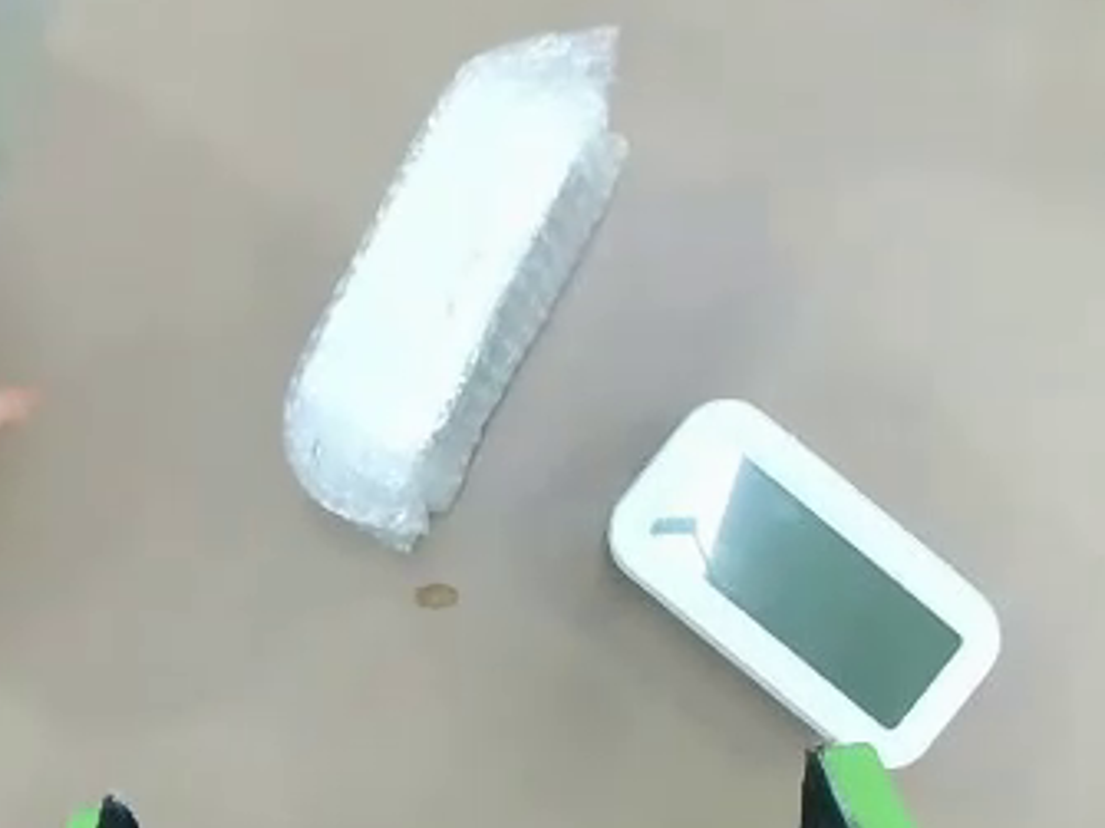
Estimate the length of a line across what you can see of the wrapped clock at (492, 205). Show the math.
Actual size ≈ 16.8 cm
Edge pixels: (332, 512), (585, 29)
Size in pixels = sqrt((585 - 332)^2 + (512 - 29)^2) = 545 px
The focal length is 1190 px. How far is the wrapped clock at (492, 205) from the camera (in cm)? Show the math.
Distance from the camera = focal length * actual size / size in pixels = 1190 * 16.8 / 545 = 36.7 cm
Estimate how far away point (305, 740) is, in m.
0.413
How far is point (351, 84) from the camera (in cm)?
41.0
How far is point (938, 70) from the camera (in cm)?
38.0
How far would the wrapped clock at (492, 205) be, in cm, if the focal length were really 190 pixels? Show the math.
Distance from the camera = focal length * actual size / size in pixels = 190 * 16.8 / 545 = 5.9 cm
